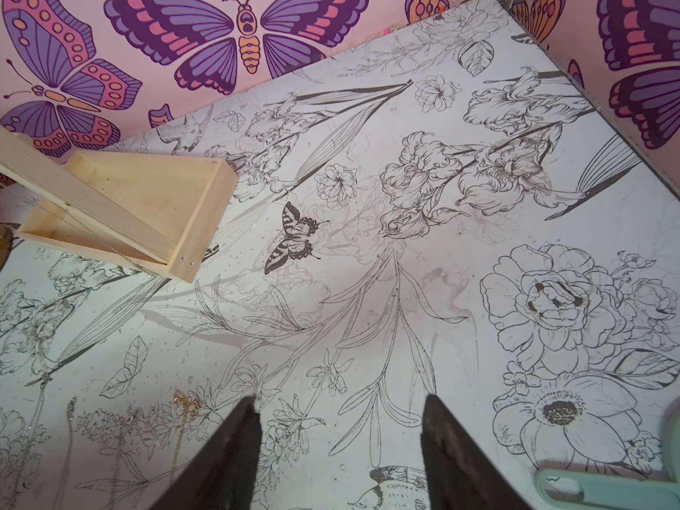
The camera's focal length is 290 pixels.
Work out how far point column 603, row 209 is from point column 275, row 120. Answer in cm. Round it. 41 cm
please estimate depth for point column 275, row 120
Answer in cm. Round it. 43 cm
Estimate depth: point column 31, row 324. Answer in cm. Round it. 38 cm
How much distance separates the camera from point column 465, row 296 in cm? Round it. 27 cm
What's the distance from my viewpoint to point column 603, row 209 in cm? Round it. 27 cm
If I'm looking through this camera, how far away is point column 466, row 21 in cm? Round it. 42 cm
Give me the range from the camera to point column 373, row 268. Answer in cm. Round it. 30 cm
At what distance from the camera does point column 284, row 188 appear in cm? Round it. 38 cm
